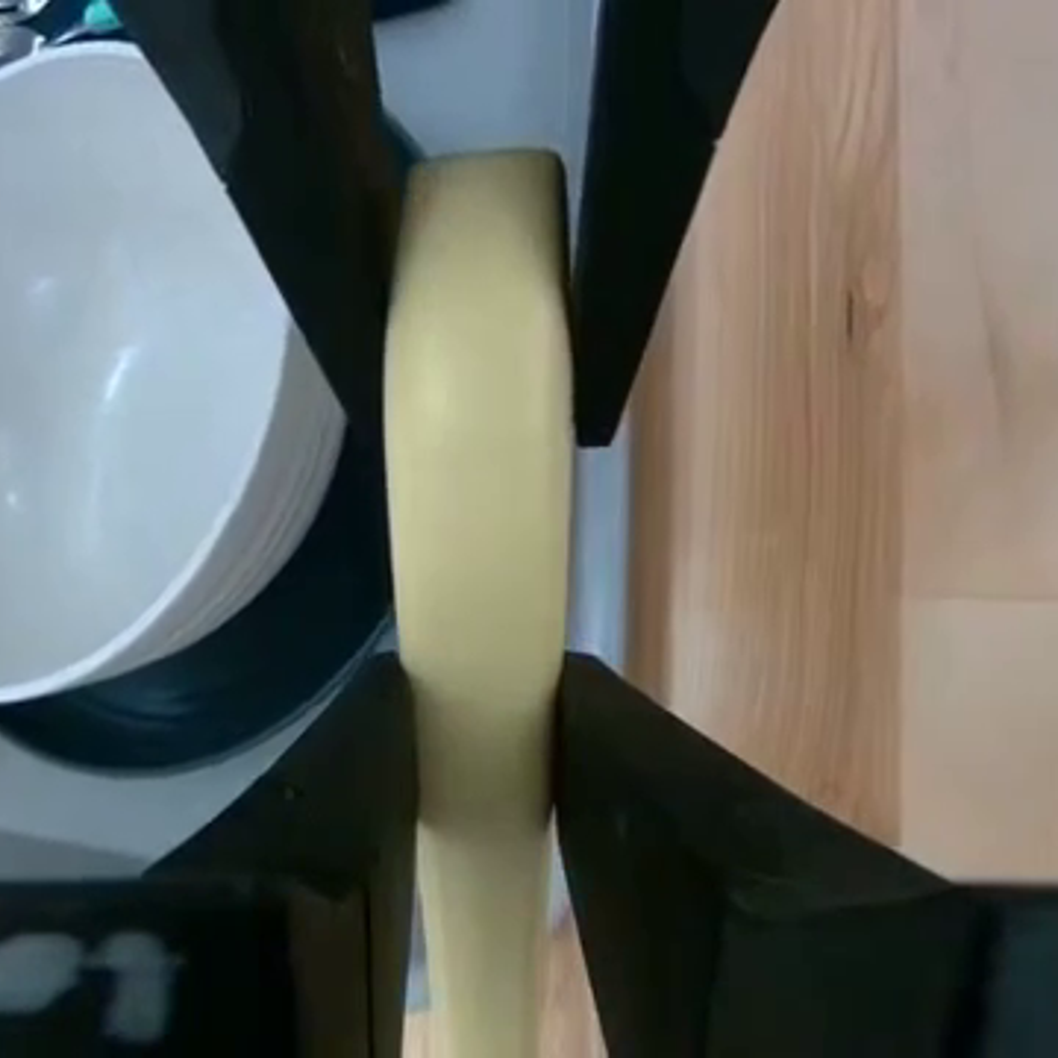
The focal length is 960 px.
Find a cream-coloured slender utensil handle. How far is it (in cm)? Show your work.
Location: (480, 445)
Opposite edges: (398, 605), (565, 605)
Size in the image = 565 − 398 = 167 px
True size ≈ 1.8 cm
Depth = focal length × true size / size in the image = 960 × 1.8 / 167 = 10.3 cm
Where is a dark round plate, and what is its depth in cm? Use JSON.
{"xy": [174, 715], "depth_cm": 25.1}
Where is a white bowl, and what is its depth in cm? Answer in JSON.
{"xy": [69, 439], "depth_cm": 27.4}
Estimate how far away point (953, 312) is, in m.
0.200
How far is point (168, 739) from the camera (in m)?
0.246
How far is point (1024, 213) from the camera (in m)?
0.197
